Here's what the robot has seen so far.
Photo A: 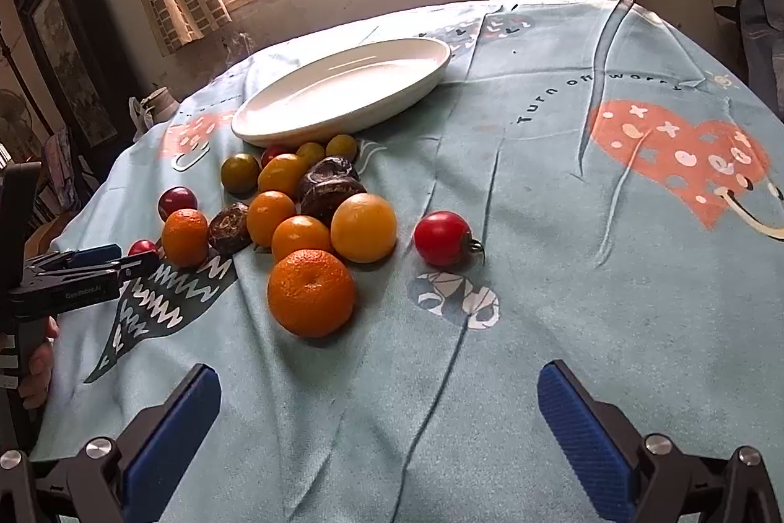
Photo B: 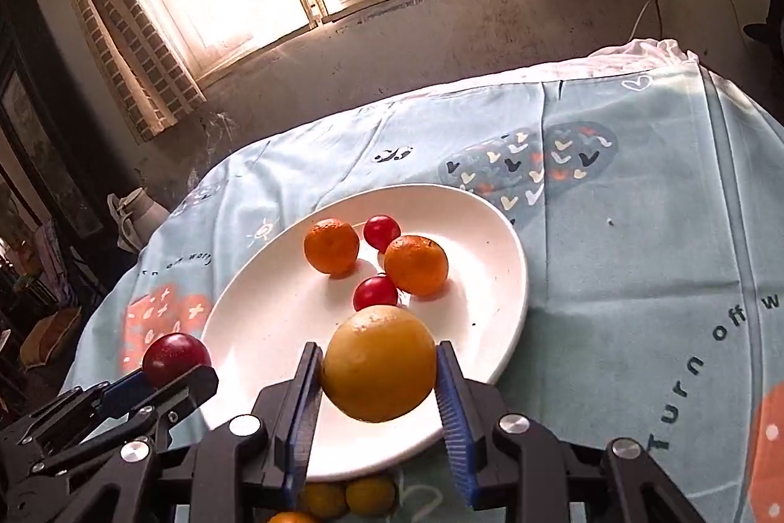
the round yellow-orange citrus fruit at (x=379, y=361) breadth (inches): 1.3
